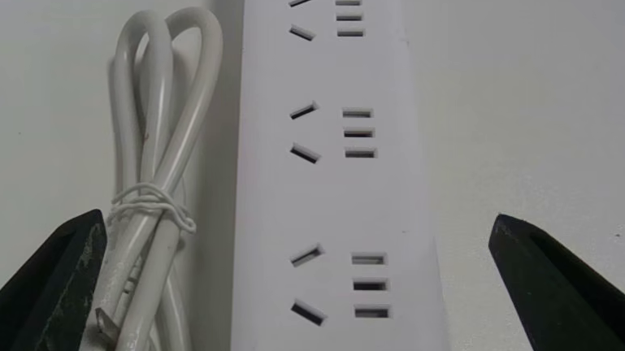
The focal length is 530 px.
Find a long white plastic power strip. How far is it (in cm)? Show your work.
Pixel: (340, 218)
Edges: (234, 237), (432, 237)
Span in pixels = 432 - 234 = 198 px
Actual span: about 4.7 cm
Distance = focal length * actual span / span in pixels = 530 * 4.7 / 198 = 12.6 cm
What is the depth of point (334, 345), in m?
0.112
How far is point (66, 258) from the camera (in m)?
0.101
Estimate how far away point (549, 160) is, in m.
0.174
